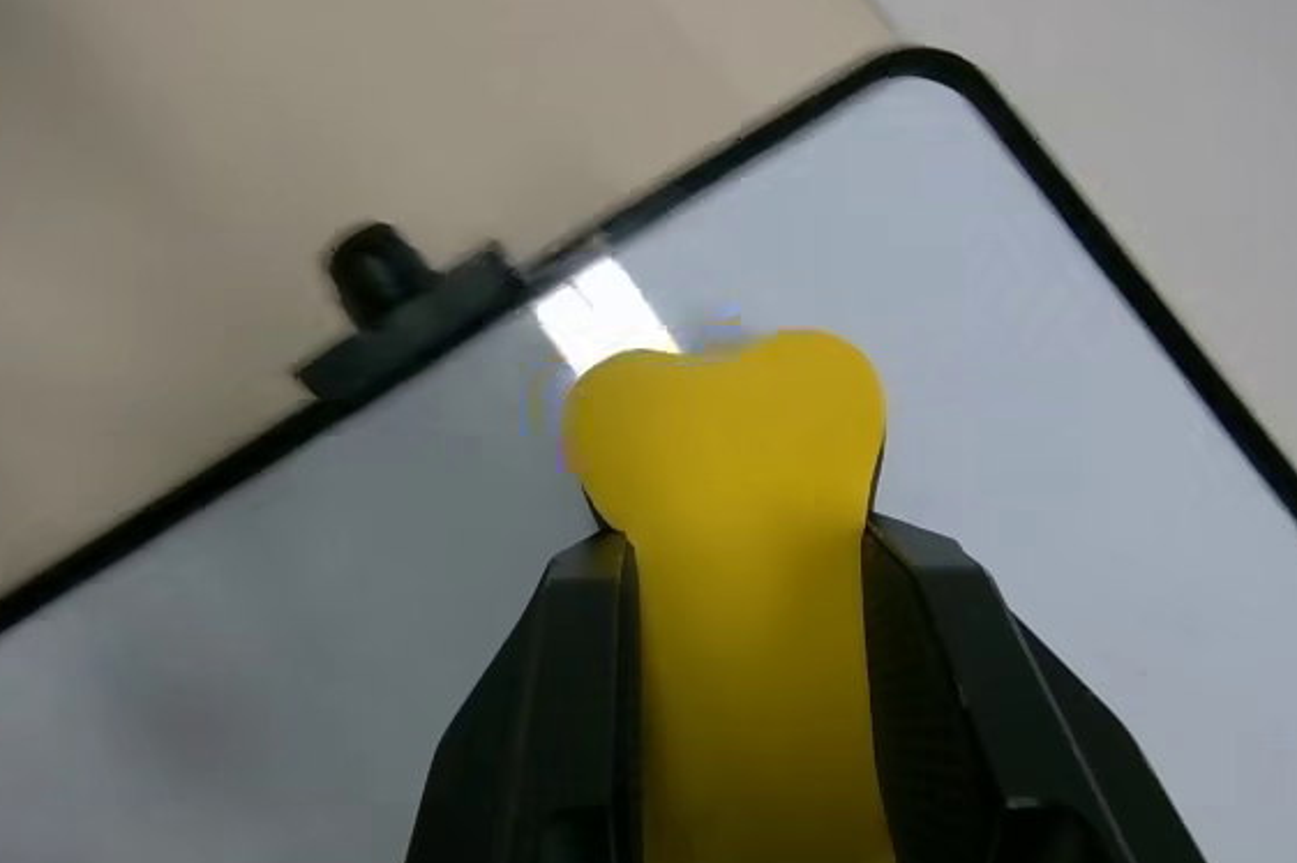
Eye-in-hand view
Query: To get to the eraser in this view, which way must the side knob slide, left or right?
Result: right
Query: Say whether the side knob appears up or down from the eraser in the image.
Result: up
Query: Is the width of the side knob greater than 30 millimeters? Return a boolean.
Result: False
